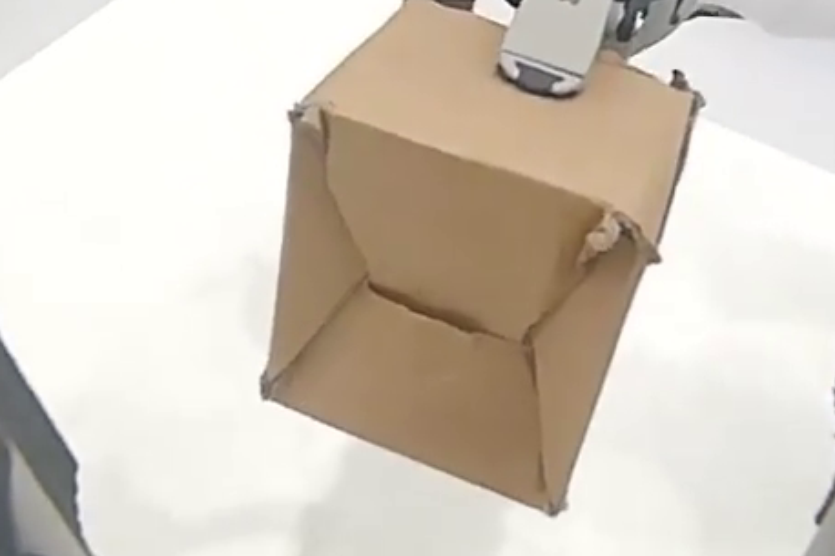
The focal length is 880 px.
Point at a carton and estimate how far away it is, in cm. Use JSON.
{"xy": [463, 247], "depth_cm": 18.0}
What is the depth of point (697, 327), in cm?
54.2
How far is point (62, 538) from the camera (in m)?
0.08
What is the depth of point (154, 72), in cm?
57.6
